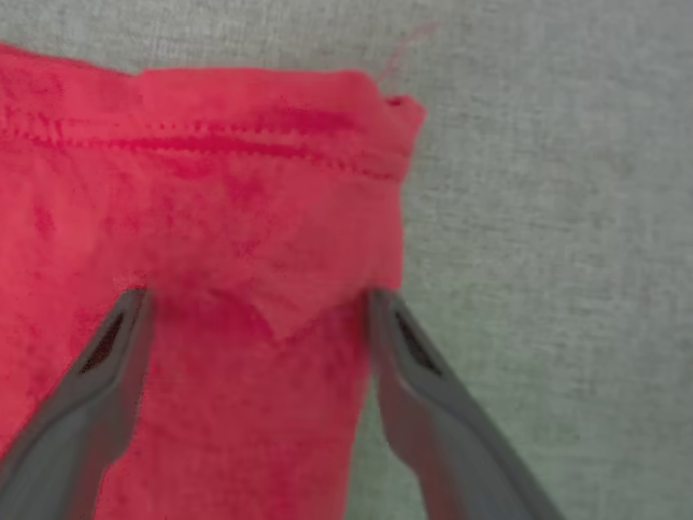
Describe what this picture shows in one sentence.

A red piece of cloth with a stitched edge lies on a grey-green woven surface, with two grey gripper fingers reaching in from the bottom.

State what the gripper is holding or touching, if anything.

Its fingers are at the red cloth, but it isn't clear whether they are gripping it.

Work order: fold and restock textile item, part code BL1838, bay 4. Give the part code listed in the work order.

BL1838

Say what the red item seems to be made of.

It seems to be made of soft fabric.

Depth check: which is nearer the camera, pixel (444, 118) or pixel (392, 478)? Use a full sentence.

Looking at pixel (444, 118) and pixel (392, 478), the camera sits closer to pixel (392, 478).

Find the distance between pixel (156, 293) and the camera. Tell me briefly.

From the lens, pixel (156, 293) is about 110 millimetres away.

